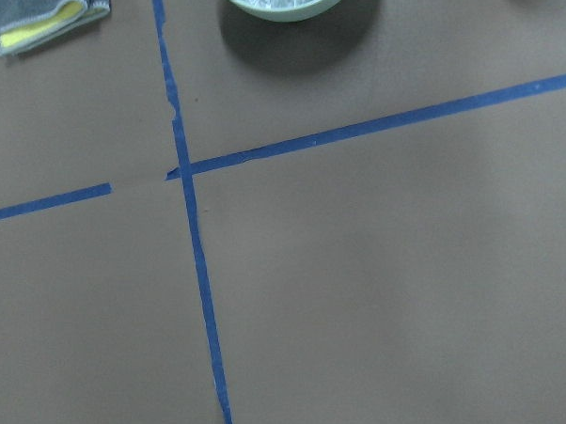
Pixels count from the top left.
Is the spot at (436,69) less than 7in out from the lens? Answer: No.
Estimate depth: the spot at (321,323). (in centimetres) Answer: Looks like 35.2cm.
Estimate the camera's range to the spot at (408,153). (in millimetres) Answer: It's roughly 342mm from the lens.
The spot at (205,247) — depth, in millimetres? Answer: 372mm.
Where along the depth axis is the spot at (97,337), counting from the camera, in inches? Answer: Approximately 15.3in.
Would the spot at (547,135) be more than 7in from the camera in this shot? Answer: Yes.
